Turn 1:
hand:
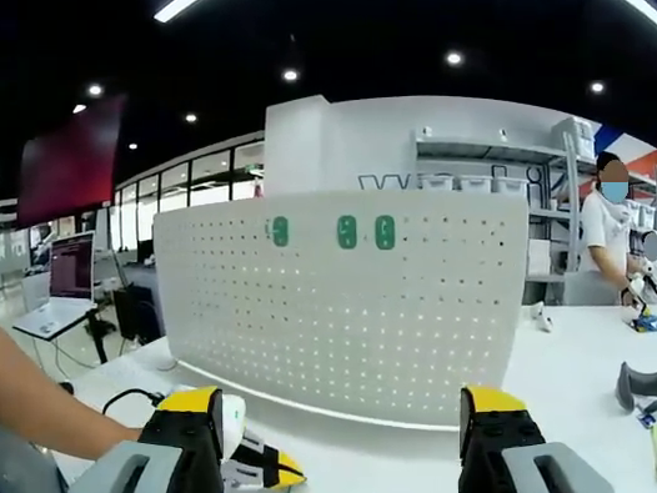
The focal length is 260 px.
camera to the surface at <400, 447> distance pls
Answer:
30.1 cm.
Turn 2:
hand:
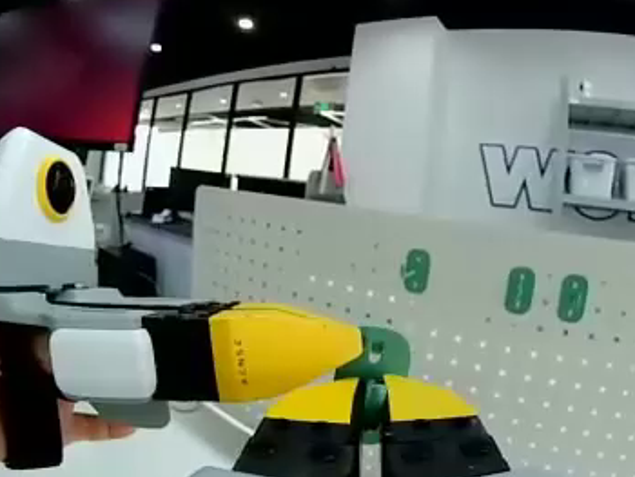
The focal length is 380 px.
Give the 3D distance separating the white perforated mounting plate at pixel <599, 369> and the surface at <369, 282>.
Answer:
25.5 cm.
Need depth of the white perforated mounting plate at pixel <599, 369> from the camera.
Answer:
26.9 cm.
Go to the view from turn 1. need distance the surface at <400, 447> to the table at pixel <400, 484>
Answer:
7.6 cm.
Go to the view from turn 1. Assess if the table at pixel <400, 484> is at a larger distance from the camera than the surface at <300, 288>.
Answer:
No.
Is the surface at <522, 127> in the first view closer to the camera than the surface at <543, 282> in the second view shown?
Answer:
No.
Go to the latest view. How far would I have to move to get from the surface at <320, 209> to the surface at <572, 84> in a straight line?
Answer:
263.4 cm.
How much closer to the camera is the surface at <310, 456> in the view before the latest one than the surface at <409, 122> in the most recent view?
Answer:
230.7 cm.
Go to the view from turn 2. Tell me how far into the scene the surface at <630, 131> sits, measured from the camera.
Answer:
188.1 cm.
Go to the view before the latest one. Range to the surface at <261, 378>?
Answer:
44.3 cm.
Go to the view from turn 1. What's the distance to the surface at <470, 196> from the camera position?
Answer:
29.5 cm.
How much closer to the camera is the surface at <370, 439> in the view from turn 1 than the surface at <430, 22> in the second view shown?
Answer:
212.0 cm.
